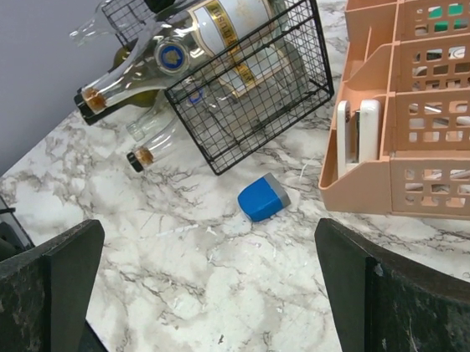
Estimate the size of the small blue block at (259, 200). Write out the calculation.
Real size ≈ 5.2 cm
Edge pixels: (244, 211), (281, 186)
Size in the image = √((281 - 244)² + (211 - 186)²) = 45 px
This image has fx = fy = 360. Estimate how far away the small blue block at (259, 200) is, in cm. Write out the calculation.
Distance from the camera = focal length · real size / size in the image = 360 · 5.2 / 45 = 41.6 cm
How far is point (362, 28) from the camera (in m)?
0.464
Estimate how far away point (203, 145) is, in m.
0.461
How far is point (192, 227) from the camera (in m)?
0.457
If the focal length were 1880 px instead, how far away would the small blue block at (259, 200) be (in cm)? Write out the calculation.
Distance from the camera = focal length · real size / size in the image = 1880 · 5.2 / 45 = 217.2 cm
